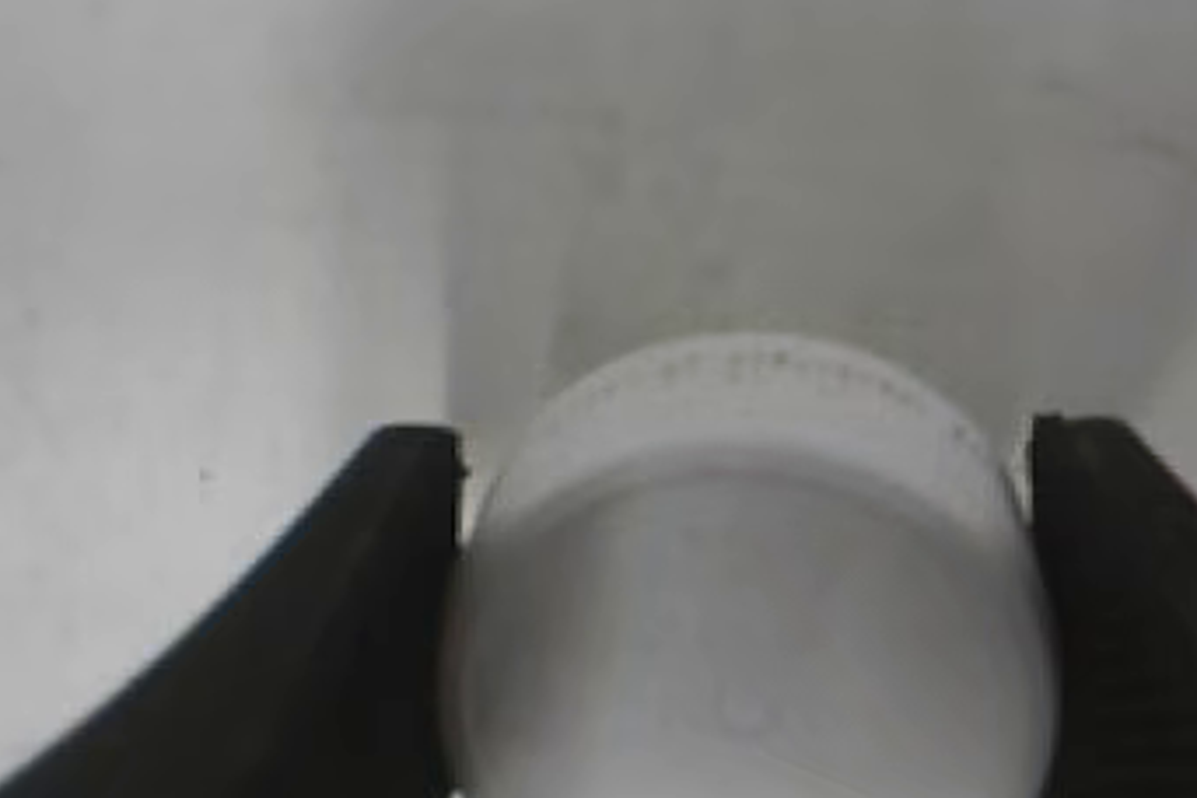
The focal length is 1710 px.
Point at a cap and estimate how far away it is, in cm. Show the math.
Position in the image: (747, 684)
Edges: (449, 644), (1048, 644)
Apparent size = 1048 − 449 = 599 px
Real size ≈ 3.6 cm
Distance from the camera = focal length × real size / apparent size = 1710 × 3.6 / 599 = 10.3 cm
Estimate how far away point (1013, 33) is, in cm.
12.0
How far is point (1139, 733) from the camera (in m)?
0.093
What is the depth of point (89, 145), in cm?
12.4
